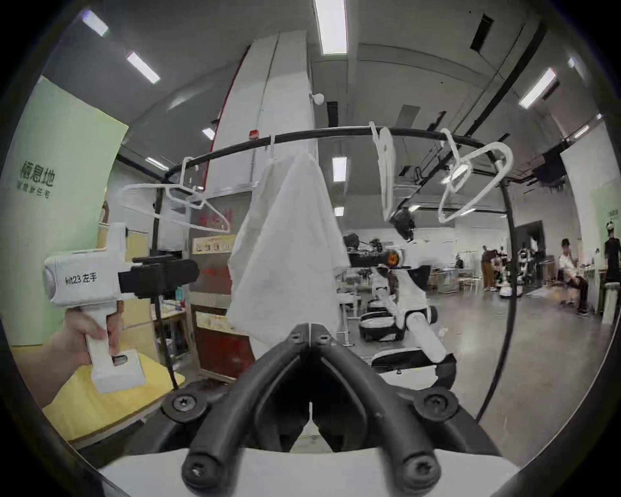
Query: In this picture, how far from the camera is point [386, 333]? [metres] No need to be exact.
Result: 2.30m
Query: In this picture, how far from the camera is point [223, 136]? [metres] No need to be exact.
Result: 1.57m
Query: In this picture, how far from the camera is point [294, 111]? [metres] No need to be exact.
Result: 1.48m
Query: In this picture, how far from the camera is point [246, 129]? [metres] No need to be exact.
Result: 1.53m
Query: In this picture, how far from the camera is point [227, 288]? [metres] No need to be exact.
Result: 1.16m
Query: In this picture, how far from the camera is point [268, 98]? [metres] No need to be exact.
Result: 1.55m
